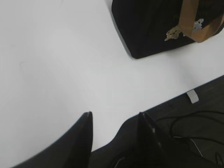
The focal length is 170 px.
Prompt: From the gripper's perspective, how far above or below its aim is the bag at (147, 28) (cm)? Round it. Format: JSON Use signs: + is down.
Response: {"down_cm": -5}

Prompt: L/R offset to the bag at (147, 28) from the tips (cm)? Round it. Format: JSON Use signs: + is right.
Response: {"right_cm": 5}

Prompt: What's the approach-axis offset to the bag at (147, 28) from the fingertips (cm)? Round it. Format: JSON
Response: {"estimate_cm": 19}

